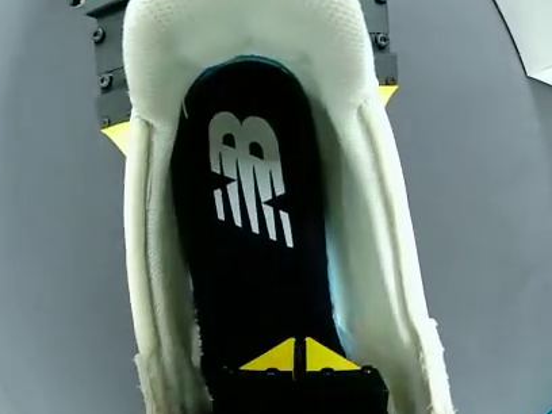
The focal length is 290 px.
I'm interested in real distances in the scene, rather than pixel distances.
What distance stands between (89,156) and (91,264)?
63 mm

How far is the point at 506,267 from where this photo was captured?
156 mm

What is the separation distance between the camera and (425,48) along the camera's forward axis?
157 millimetres

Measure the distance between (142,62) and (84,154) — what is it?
12.5 cm

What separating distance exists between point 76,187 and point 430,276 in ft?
0.73

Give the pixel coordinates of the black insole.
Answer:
(246, 192)

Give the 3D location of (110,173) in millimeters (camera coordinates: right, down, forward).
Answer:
(-95, -21, 143)

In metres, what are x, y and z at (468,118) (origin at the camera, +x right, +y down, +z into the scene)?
(0.130, -0.065, 0.157)

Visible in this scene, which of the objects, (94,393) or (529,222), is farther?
(529,222)

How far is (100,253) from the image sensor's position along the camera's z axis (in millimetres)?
141

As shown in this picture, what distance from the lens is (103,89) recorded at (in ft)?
0.30

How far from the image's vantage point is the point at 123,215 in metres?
0.14

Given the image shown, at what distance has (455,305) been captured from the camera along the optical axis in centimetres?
15.2

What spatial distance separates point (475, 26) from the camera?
16.2 centimetres

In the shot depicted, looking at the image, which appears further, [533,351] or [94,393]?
[533,351]

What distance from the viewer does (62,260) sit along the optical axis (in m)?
0.14

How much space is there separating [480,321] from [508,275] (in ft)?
0.14
